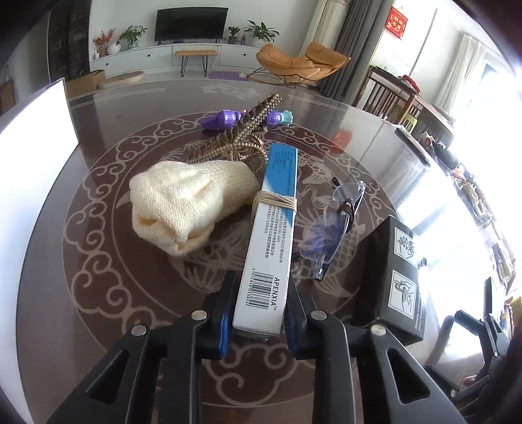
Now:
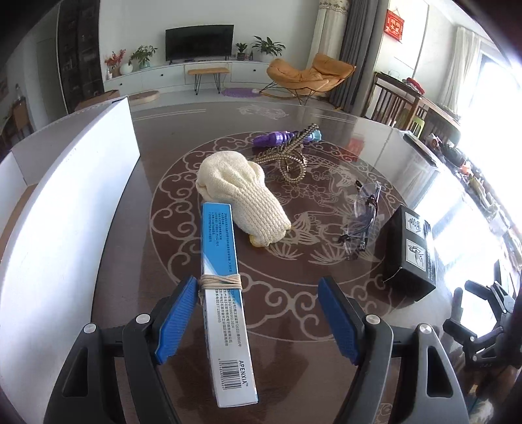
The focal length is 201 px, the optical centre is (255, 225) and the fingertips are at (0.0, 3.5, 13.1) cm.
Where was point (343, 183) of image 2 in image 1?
[313, 179]
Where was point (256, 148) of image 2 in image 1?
[207, 132]
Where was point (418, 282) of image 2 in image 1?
[403, 336]
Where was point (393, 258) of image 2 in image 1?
[370, 292]
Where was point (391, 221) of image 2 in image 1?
[374, 236]
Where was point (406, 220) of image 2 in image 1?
[395, 241]
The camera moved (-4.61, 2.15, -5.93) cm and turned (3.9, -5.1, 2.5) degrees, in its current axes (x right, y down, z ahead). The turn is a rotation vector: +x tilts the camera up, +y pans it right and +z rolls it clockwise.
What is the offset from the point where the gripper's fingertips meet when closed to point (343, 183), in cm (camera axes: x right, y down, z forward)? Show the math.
Match in image 1: (313, 179)
Lens distortion: too large to triangulate
Depth by eye ≈ 25.9 cm
Right of the camera ≈ 12.2 cm
Down from the camera ≈ -6.0 cm
Offset = (right, down, depth) − fingertips = (12.2, -6.0, 25.9) − (0.0, 3.5, 13.1) = (12.2, -9.5, 12.8) cm
Between the fingers? no
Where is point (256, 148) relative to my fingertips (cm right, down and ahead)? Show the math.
Match in image 1: (207, 132)
Lens distortion: too large to triangulate
Depth by eye ≈ 28.8 cm
Right of the camera ≈ 0.0 cm
Down from the camera ≈ -11.6 cm
Offset = (right, down, depth) − fingertips = (0.0, -11.6, 28.8) − (0.0, 3.5, 13.1) = (0.0, -15.1, 15.7) cm
Between the fingers? no
